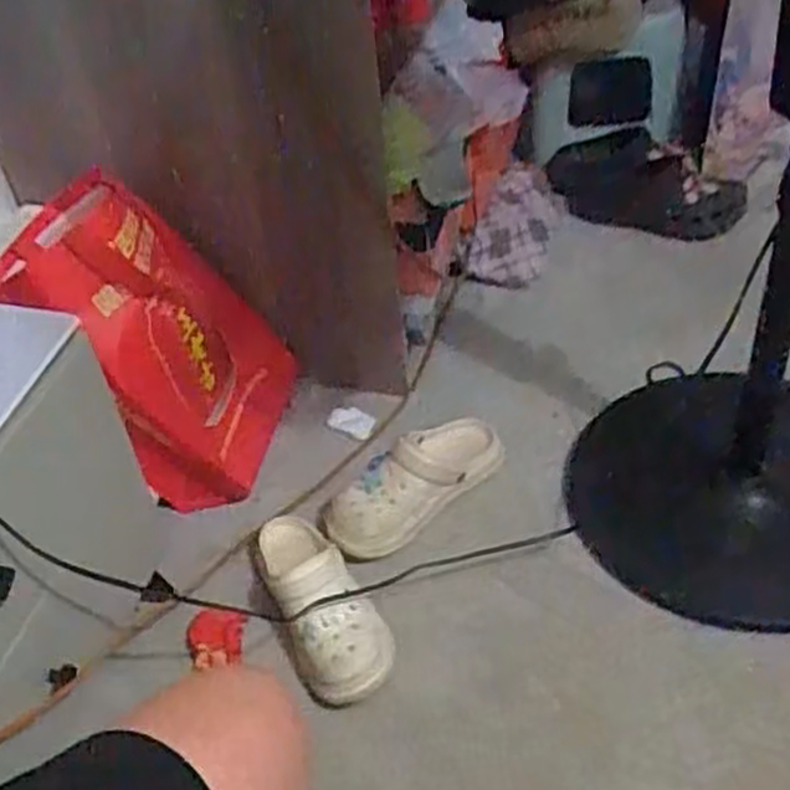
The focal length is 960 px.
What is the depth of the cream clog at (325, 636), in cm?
112.7
